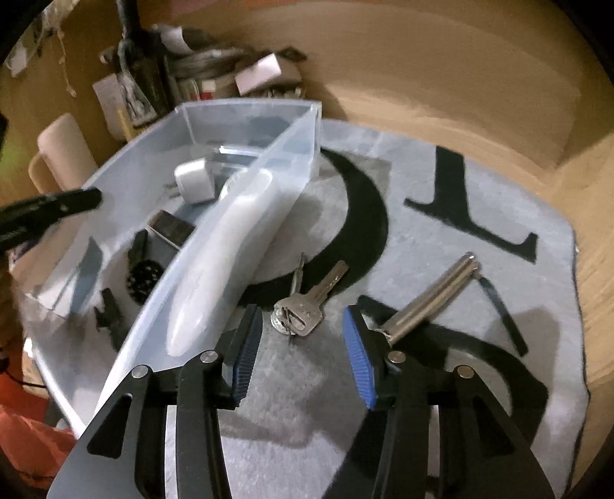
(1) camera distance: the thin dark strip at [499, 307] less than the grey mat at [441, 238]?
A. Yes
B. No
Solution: A. Yes
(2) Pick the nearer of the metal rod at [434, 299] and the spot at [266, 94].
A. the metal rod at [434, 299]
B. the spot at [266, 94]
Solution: A. the metal rod at [434, 299]
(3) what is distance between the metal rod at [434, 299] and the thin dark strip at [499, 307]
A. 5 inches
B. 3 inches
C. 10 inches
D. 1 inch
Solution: B. 3 inches
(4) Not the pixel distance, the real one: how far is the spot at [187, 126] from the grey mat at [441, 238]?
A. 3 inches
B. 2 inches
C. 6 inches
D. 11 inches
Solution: D. 11 inches
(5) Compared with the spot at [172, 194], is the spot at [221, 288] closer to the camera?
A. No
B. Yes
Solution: B. Yes
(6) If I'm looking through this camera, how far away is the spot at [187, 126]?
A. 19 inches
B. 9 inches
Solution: B. 9 inches
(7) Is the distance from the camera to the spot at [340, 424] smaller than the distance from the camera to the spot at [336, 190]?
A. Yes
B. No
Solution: A. Yes
